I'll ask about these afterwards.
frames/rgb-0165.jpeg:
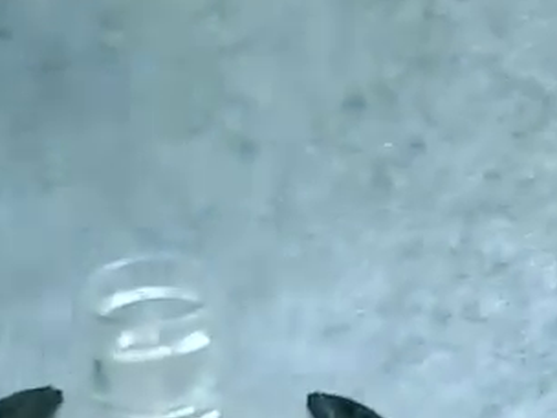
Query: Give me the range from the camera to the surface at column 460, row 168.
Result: About 8.3 inches.
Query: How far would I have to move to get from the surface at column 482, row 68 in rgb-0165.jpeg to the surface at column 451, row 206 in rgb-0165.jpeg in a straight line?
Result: About 1.3 inches.
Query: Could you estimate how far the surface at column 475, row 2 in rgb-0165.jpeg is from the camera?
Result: About 8.2 inches.
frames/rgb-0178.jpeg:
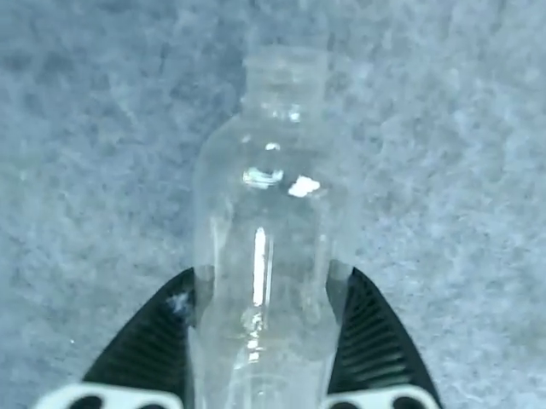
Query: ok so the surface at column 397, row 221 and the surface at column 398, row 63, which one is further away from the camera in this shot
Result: The surface at column 397, row 221.
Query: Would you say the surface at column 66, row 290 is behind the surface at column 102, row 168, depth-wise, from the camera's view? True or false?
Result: True.
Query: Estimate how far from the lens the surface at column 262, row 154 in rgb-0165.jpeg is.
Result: About 8.1 inches.
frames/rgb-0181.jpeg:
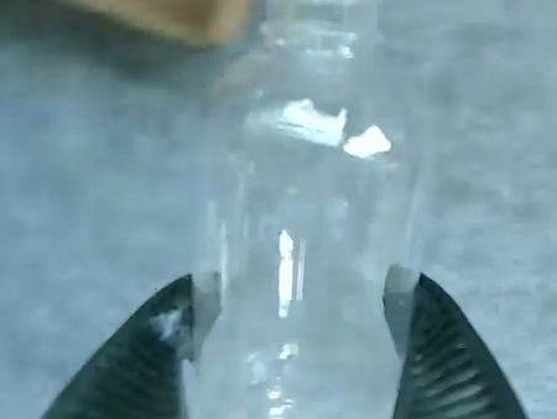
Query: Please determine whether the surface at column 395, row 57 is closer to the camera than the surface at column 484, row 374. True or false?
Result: False.
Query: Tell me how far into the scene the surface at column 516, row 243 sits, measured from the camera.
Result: About 8.9 inches.
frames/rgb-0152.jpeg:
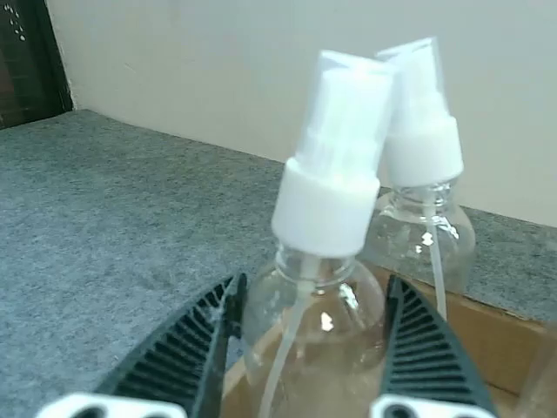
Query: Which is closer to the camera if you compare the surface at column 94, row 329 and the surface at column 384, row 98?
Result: The surface at column 384, row 98.
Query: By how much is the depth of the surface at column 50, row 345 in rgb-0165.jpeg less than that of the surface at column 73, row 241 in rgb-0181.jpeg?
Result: 1.4 inches.
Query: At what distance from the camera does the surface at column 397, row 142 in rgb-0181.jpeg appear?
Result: About 8.3 inches.
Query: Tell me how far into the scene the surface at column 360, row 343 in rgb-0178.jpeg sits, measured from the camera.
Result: About 3.5 inches.
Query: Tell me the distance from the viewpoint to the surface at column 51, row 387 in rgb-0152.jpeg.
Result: About 7.2 inches.
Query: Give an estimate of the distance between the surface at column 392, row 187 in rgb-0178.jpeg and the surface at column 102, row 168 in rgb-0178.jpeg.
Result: About 3.4 inches.
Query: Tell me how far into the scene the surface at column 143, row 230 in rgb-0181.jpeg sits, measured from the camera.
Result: About 9.2 inches.
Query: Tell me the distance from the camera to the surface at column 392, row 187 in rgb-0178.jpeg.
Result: About 4.4 inches.
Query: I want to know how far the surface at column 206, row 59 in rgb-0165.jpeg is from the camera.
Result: About 7.9 inches.
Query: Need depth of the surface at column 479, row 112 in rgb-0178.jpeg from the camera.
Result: About 4.0 inches.
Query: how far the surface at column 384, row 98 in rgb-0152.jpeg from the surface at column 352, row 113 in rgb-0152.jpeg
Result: About 0.3 inches.
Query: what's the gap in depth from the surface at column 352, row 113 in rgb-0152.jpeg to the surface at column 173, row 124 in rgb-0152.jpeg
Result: About 16.0 inches.
